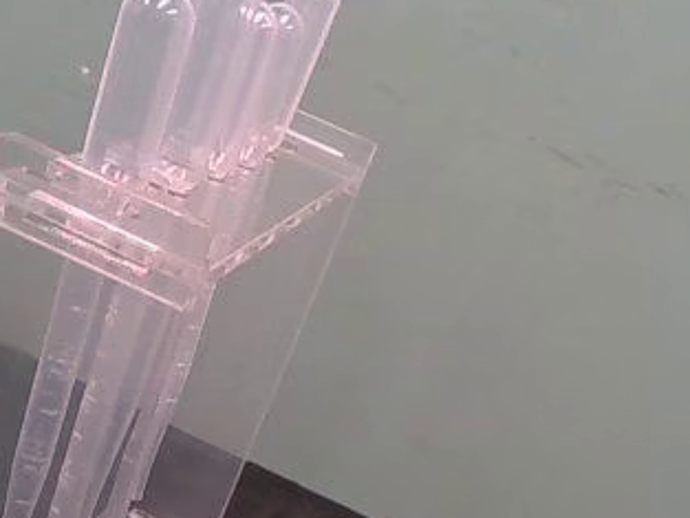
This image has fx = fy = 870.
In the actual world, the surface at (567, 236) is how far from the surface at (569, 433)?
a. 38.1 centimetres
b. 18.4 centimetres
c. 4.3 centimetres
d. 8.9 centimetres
b
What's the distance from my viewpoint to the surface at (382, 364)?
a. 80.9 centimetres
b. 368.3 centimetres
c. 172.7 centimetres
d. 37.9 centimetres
a
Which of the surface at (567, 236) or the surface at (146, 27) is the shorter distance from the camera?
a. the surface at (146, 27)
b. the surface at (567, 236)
a
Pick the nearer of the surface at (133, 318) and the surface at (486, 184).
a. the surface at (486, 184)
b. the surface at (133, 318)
b
